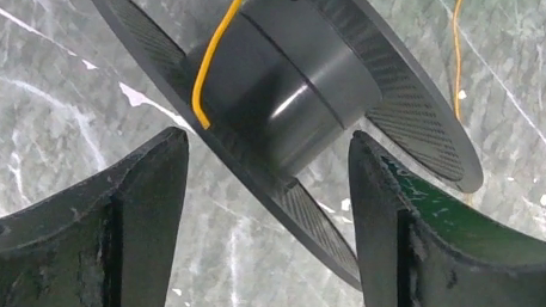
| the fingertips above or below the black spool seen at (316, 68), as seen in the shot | below |
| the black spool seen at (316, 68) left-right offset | right 1.7 centimeters |
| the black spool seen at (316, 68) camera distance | 21.6 centimeters |
